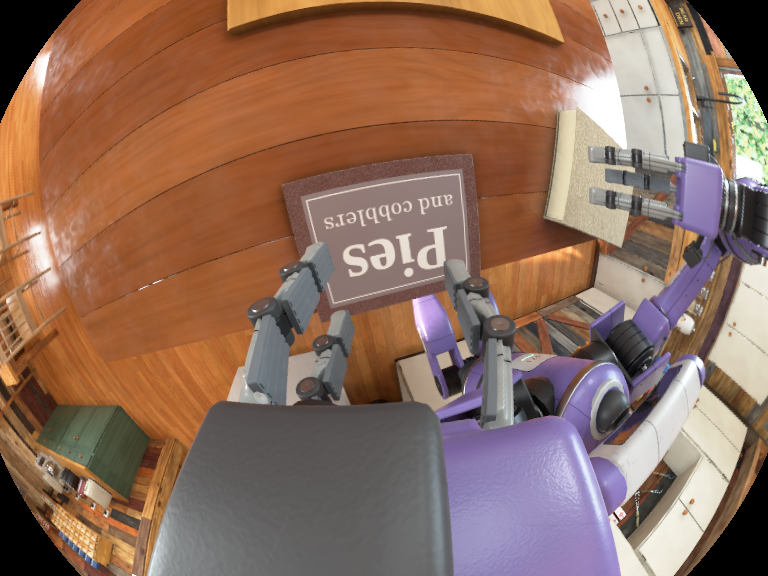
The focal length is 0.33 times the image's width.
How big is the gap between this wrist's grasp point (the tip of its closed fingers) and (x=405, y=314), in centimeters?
137.3

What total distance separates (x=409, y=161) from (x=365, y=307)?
0.212 m

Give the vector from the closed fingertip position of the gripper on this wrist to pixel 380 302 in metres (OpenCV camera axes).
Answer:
(-0.010, 0.016, 0.213)

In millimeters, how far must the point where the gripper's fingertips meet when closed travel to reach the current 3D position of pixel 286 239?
220

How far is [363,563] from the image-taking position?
0.035 ft

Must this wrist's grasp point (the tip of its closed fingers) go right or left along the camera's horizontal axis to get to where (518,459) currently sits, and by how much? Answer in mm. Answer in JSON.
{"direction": "right", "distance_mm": 17}

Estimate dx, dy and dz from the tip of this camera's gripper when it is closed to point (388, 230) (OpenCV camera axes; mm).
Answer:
(1, -82, 173)

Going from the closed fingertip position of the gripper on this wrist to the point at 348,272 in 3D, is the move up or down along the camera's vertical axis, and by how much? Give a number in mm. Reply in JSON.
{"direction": "up", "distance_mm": 27}

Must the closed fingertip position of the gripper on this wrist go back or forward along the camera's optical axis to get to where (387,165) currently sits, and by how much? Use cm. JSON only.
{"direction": "forward", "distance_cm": 13.9}

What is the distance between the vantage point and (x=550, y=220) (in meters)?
0.389

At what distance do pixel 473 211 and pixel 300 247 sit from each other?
0.814ft

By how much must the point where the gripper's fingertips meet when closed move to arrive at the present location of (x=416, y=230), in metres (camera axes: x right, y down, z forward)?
(0.039, -0.084, 0.181)

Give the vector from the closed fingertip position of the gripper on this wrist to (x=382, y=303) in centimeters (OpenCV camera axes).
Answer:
(-0.7, 1.7, 21.5)

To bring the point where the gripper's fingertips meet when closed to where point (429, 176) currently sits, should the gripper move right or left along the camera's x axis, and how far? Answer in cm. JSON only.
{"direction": "right", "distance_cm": 5.5}

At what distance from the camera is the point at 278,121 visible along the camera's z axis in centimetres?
25.0

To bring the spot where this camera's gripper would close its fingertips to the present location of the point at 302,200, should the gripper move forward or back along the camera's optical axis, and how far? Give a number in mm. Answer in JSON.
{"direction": "forward", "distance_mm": 134}

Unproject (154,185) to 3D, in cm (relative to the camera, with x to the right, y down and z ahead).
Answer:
(-32.7, -14.6, 23.1)

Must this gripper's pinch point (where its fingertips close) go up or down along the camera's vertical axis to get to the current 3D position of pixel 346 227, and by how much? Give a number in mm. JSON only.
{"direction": "up", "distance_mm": 83}

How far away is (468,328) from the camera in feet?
0.366

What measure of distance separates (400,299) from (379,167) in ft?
0.621
